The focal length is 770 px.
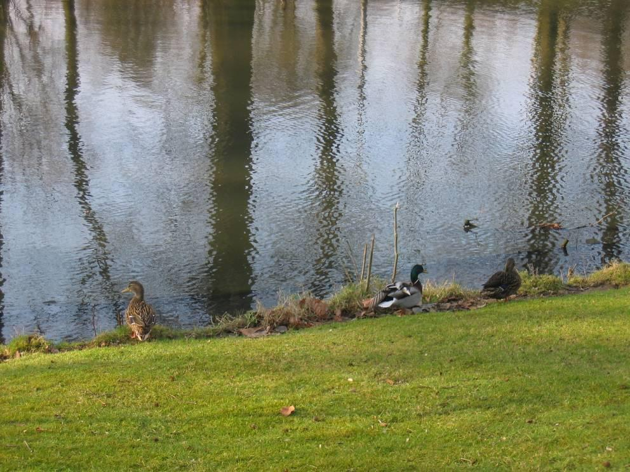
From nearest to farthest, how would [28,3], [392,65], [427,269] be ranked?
[427,269] < [392,65] < [28,3]

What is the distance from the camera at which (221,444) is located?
5.98 m

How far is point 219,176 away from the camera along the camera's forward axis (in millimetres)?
15789

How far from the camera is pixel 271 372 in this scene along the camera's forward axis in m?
7.55

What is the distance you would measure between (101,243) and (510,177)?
8.56 meters

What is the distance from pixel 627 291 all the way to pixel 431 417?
507 cm

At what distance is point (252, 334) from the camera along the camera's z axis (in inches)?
370

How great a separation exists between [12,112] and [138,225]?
7454mm

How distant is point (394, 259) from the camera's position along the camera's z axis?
12773 millimetres

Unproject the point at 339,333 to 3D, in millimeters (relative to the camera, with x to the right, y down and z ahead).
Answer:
(283, 1128, 8906)

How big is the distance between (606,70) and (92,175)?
1696cm

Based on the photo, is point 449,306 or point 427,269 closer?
point 449,306

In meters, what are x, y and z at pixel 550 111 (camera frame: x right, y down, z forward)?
(6.31, -3.32, 20.56)

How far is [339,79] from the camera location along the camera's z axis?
74.4ft

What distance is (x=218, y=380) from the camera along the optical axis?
24.0 feet

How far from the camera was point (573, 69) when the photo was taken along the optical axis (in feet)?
81.0

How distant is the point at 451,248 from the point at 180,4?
2281 cm

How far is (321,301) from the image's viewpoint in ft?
33.2

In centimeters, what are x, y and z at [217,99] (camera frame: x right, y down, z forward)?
(-256, -358, 2023)

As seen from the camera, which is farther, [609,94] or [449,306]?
[609,94]

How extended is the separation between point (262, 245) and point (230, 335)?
3857 millimetres

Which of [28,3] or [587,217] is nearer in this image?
[587,217]

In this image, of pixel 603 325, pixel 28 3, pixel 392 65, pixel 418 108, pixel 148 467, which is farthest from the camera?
pixel 28 3
